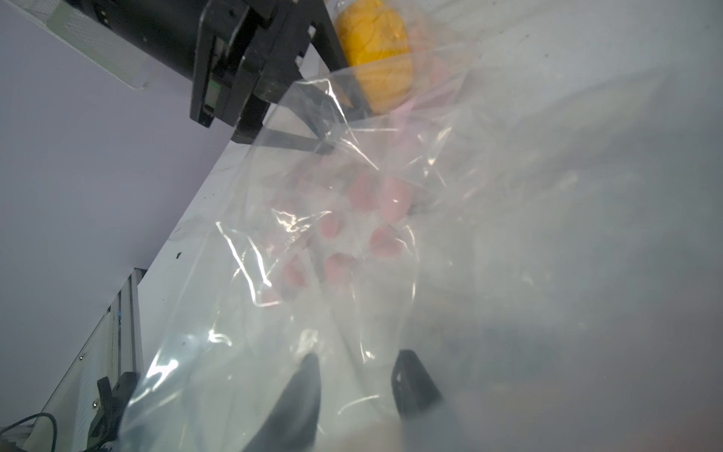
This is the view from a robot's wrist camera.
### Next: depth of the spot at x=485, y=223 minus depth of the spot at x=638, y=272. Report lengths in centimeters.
Just about 3.3 cm.

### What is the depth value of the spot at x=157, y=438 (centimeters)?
Depth: 21.7 cm.

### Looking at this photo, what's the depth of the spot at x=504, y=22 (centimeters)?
Maybe 17.9 cm.

